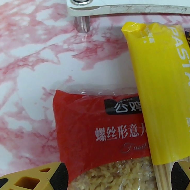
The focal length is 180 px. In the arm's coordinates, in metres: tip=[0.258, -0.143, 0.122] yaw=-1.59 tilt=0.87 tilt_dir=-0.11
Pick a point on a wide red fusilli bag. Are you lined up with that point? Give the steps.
Wide red fusilli bag: at (92, 132)
Spot straight below the gripper: (102, 161)
Offset right in the picture ≈ -0.009 m
Offset up in the picture ≈ 0.028 m
Picture right, in the arm's axes = (cos(yaw), sin(yaw)) = (cos(-1.59), sin(-1.59)) = (-0.019, -1.000)
Picture up, in the arm's axes = (-sin(yaw), cos(yaw)) = (1.000, -0.019)
Move = offset right × picture right + offset up × picture up = -0.009 × (-0.019, -1.000) + 0.028 × (1.000, -0.019) = (0.028, 0.008) m
New position = tip + move = (0.258, -0.143) + (0.028, 0.008) = (0.286, -0.135) m
Length of the move = √(0.028² + 0.008²) = 0.029 m
Lined up (within 0.02 m)? 0.029 ≥ 0.02, so no
